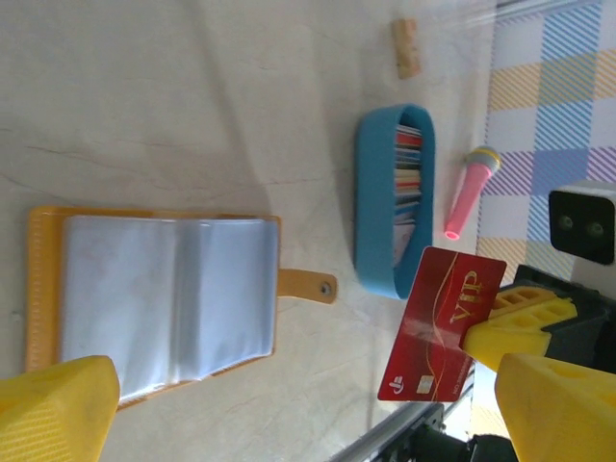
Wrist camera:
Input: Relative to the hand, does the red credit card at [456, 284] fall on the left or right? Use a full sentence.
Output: The red credit card at [456, 284] is positioned to the gripper's right.
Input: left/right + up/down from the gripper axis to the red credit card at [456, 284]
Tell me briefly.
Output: Go 3.1 inches right and 1.4 inches down.
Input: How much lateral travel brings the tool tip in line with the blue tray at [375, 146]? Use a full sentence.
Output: Compared with the fingertips, the blue tray sits off to the side by 2.6 inches right.
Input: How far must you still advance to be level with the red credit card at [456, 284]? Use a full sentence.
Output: Counting only the direction the gripper points, the red credit card at [456, 284] is ahead of the jaw tips by 3.7 inches.
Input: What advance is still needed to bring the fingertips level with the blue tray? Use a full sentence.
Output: Measured along the approach axis, the fingertips are short of the blue tray by 10.7 inches.
